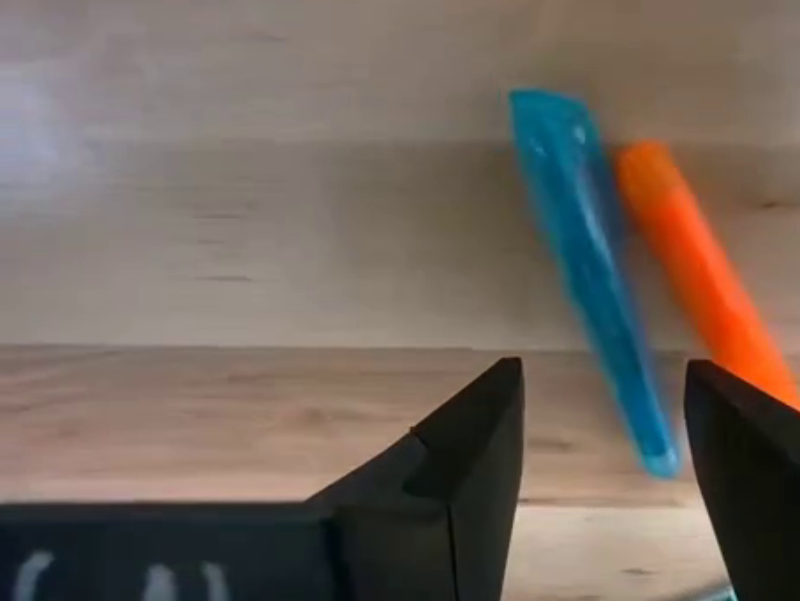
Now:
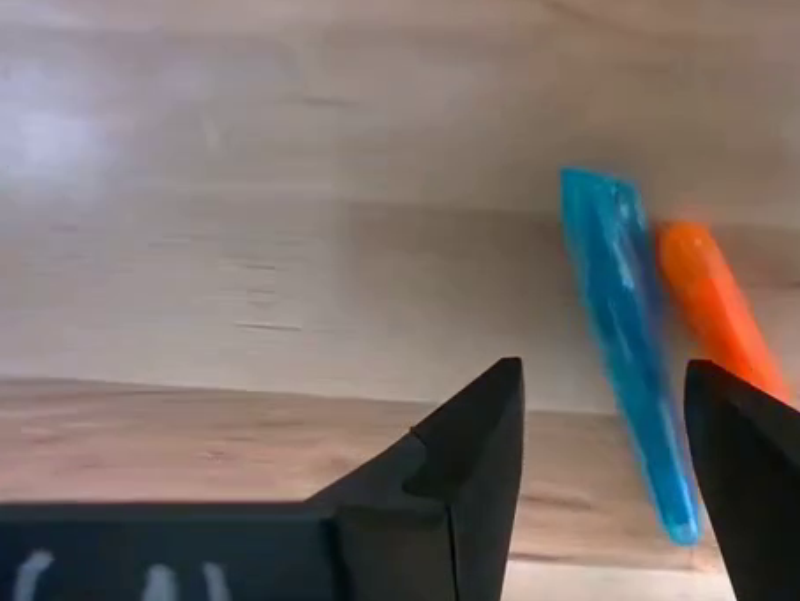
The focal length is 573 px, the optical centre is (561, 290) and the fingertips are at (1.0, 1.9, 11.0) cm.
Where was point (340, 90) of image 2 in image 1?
[281, 23]
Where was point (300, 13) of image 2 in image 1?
out of view
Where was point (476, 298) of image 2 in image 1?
[437, 235]
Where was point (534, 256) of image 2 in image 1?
[491, 186]
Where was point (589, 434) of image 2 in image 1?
[562, 370]
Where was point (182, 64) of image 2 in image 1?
[113, 1]
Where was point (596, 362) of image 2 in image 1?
[563, 294]
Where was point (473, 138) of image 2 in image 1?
[419, 64]
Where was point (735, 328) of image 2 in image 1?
[703, 259]
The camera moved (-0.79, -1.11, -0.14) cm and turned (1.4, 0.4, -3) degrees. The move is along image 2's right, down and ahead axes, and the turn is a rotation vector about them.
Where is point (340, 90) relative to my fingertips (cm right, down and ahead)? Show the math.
Same point in image 1: (281, 23)
Lens distortion: small
Without the rotation = (281, 23) rotated by (-1.4, -0.4, 3) degrees = (293, 25)
Shift in y = 25 - 90 = -65 px
Pixels from centre = 25 - 290 = -265 px
Depth = (focal length · move down - pixels from centre · move ahead) / shift = (573 · (-1.11) - (-265) · (-0.14)) / (-65) = (-636.03 - 37.1) / (-65) = -673.13 / (-65) = 10.4 cm
Right of the camera = (x - centre x) · depth / focal length = (340 - 561) · 10.4 / 573 = -4.0 cm
Down from the camera = (y - centre y) · depth / focal length = (90 - 290) · 10.4 / 573 = -3.6 cm
From the fingertips = (right, down, depth) - fingertips = (-4.0, -3.6, 10.4) - (1.0, 1.9, 11.0) = (-5.0, -5.5, -0.6) cm
Between the fingers? no
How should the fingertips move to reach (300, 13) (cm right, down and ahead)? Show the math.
Same point in image 1: out of view, so can't triangulate
Depth ≈ 9.7 cm
Right of the camera = (x - centre x) · depth / focal length = (300 - 561) · 9.7 / 573 = -4.4 cm
Down from the camera = (y - centre y) · depth / focal length = (13 - 290) · 9.7 / 573 = -4.7 cm
From the fingertips = (right, down, depth) - fingertips = (-4.4, -4.7, 9.7) - (1.0, 1.9, 11.0) = (-5.4, -6.6, -1.3) cm
Between the fingers? no
